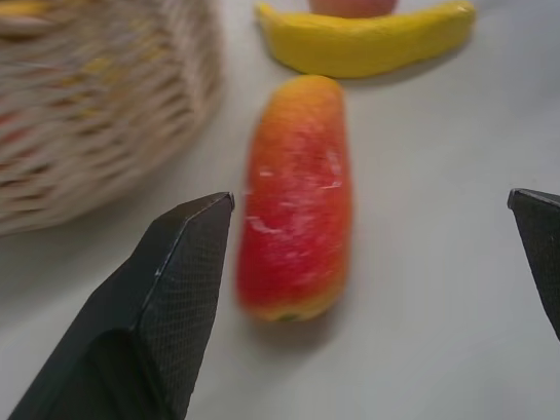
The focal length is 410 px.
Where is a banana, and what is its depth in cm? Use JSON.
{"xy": [315, 44], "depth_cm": 24.4}
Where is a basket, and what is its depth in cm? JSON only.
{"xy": [107, 75], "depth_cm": 13.1}
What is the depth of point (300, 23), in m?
0.242
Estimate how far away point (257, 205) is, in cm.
15.6
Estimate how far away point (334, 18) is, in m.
0.245
